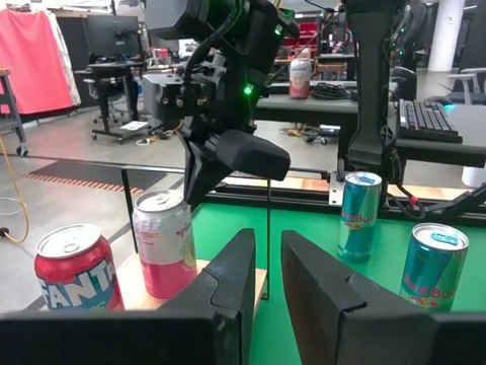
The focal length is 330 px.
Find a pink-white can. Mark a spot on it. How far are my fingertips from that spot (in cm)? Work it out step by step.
Where the fingertips would meet: at (268, 243), depth: about 11.0 cm
Pink-white can: at (161, 217), depth: about 35.9 cm
Ahead = object depth - fingertip depth = 35.9 - 11.0 = 24.9 cm
Right of the fingertips: about -9.4 cm
Down from the fingertips: about 1.6 cm
Straight-line distance = sqrt(ahead^2 + right^2 + down^2) = sqrt(24.9^2 + (-9.4)^2 + 1.6^2) = 26.7 cm
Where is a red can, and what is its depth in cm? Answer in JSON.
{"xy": [74, 262], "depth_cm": 27.8}
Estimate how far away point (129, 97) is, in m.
4.180
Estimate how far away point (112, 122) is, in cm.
447.6
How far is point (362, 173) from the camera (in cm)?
49.8
